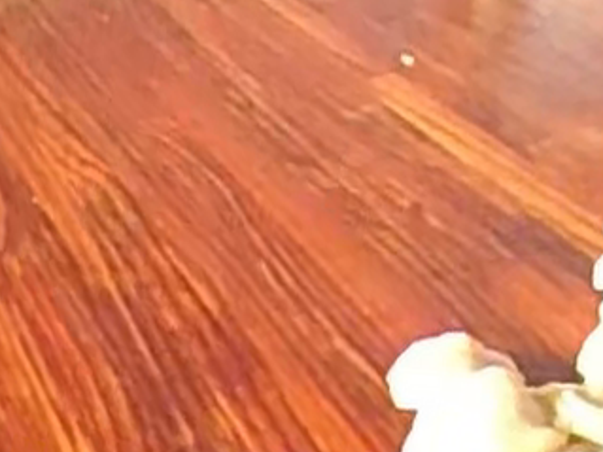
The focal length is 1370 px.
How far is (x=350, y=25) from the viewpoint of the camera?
132.3cm

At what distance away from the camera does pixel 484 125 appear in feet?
3.87

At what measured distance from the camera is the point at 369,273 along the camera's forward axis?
3.244 ft

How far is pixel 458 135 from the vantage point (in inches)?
45.60

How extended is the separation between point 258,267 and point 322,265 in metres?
0.05

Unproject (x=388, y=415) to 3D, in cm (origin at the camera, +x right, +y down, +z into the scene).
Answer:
(5.1, 11.4, 84.4)

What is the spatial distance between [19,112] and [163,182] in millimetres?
193

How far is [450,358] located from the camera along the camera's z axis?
0.84 metres

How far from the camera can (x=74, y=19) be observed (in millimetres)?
1434

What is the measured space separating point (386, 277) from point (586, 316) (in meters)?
0.14

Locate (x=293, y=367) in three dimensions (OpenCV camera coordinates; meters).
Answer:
(-0.006, 0.092, 0.901)

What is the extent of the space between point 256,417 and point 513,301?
20.7cm

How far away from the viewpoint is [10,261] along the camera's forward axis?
1.01m

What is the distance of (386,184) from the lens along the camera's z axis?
3.696 ft

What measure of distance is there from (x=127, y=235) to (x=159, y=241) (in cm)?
3.0

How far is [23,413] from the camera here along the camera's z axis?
2.828 ft

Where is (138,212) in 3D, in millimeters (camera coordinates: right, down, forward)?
(-127, -10, 1074)

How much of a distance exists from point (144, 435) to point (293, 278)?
20.7 cm
